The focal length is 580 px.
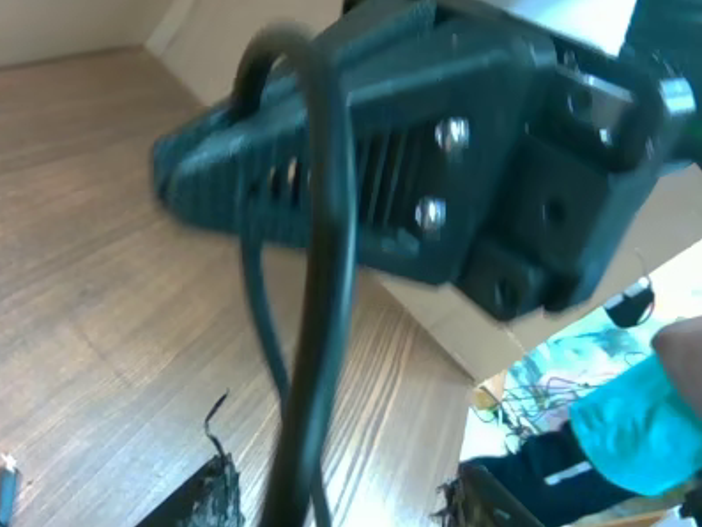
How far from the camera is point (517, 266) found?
147mm

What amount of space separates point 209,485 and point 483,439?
92.6 cm

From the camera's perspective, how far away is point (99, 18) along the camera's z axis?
0.767m

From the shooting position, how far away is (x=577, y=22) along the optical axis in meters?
0.142

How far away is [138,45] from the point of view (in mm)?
905

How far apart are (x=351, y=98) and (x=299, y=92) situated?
13 mm

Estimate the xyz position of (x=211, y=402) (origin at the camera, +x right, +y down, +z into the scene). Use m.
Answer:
(-0.148, 0.147, 0.602)

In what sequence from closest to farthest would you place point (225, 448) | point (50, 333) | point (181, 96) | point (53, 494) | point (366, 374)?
point (53, 494)
point (50, 333)
point (225, 448)
point (366, 374)
point (181, 96)

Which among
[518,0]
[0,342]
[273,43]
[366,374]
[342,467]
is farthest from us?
[366,374]

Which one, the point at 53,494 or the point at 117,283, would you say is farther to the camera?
the point at 117,283

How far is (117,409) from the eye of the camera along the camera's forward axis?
0.527 meters

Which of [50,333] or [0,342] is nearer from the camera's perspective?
[0,342]

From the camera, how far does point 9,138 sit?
63.0 cm

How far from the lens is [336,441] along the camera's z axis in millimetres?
691

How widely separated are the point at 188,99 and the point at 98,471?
61.2 centimetres

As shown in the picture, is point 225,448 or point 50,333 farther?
point 225,448

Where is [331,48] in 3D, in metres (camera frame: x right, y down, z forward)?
(-0.004, -0.049, 0.132)

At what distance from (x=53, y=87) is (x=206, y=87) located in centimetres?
25.0

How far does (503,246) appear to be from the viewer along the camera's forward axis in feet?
0.494

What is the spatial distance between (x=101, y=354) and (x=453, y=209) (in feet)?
1.621

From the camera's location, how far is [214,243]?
0.755 m

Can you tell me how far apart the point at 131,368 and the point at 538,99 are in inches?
20.43

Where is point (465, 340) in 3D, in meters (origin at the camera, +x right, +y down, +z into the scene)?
(0.196, 0.132, 0.973)
